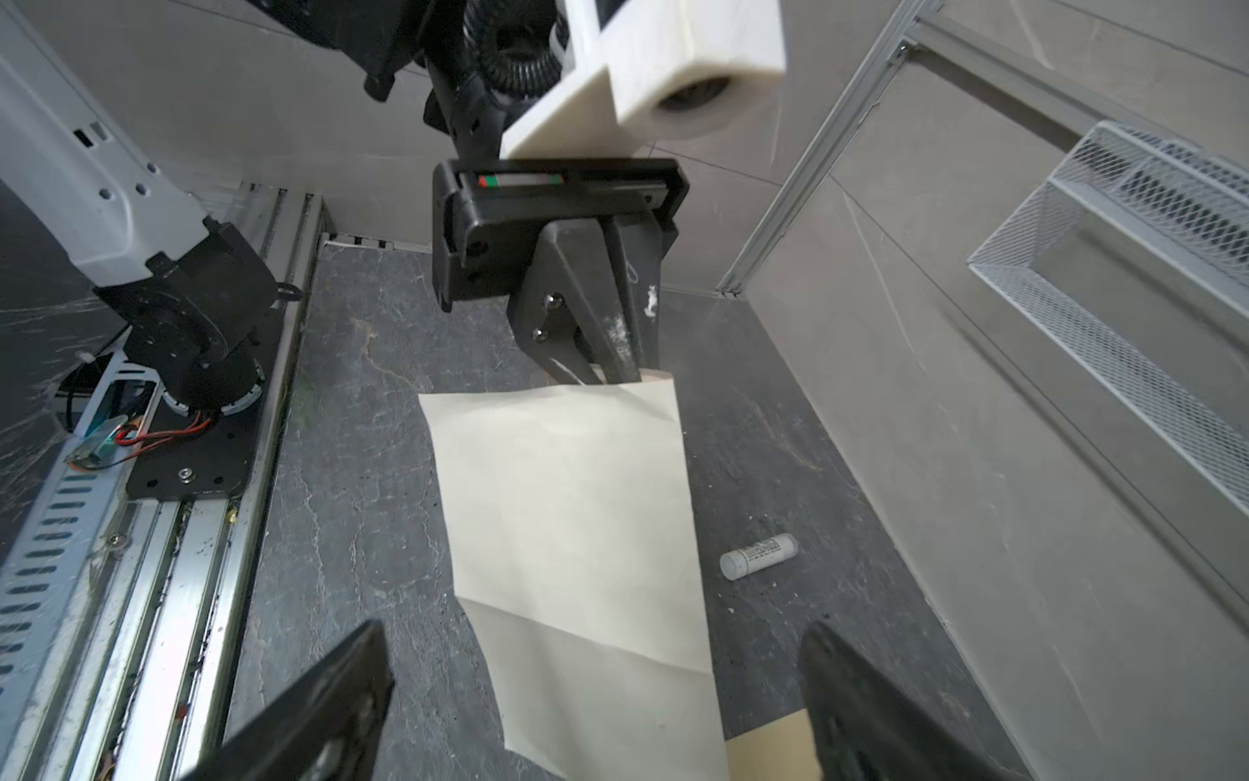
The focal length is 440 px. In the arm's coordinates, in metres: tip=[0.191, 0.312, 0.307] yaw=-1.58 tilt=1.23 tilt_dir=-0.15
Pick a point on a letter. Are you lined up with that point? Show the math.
Letter: pixel (574, 506)
Where the gripper would land if lowered straight down: (436, 759)
Gap right in the image ≈ 0.005 m
Gap up in the image ≈ 0.045 m
Image right, in the arm's axes = (cos(yaw), sin(yaw)) = (cos(-1.58), sin(-1.58)) = (-0.009, -1.000)
Image up, in the arm's axes = (-sin(yaw), cos(yaw)) = (1.000, -0.009)
Move = gap right × image right + gap up × image up = 0.005 × (-0.009, -1.000) + 0.045 × (1.000, -0.009) = (0.045, -0.005) m
Target = tip + move = (0.191, 0.312) + (0.045, -0.005) = (0.236, 0.307) m
Distance to move = √(0.045² + (-0.005)²) = 0.045 m
Lined up (within 0.02 m)? 0.045 ≥ 0.02, so no
